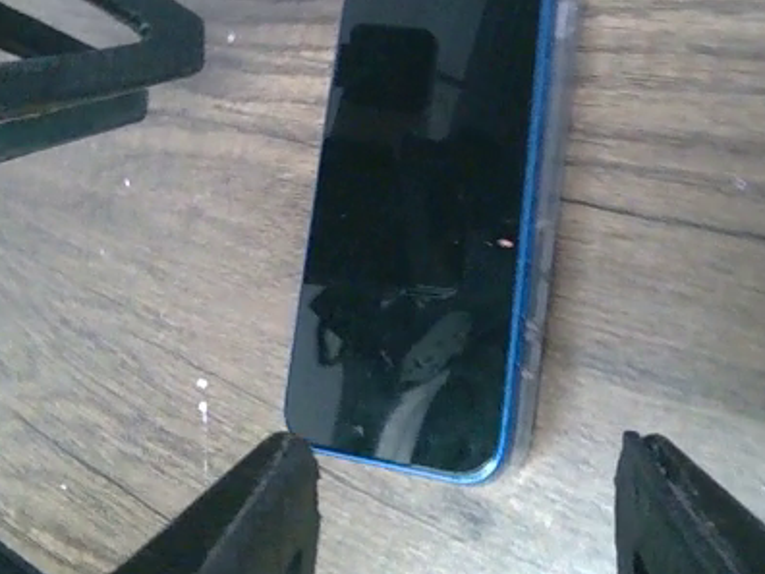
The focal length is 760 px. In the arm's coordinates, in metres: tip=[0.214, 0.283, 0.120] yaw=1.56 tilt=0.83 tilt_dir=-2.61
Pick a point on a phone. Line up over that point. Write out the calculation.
Phone: at (412, 377)
Where the gripper would land: (677, 443)
Gap right in the image ≈ -0.063 m
Gap up in the image ≈ 0.016 m
Image right, in the arm's axes = (cos(yaw), sin(yaw)) = (cos(1.56), sin(1.56)) = (0.011, 1.000)
Image up, in the arm's axes = (-sin(yaw), cos(yaw)) = (-1.000, 0.011)
Move = gap right * image right + gap up * image up = -0.063 * (0.011, 1.000) + 0.016 * (-1.000, 0.011) = (-0.017, -0.063) m
New position = tip + move = (0.214, 0.283) + (-0.017, -0.063) = (0.197, 0.220) m
Distance to move = sqrt((-0.017)^2 + (-0.063)^2) = 0.065 m
Lined up to begin with (within 0.02 m)? 0.065 >= 0.02, so no
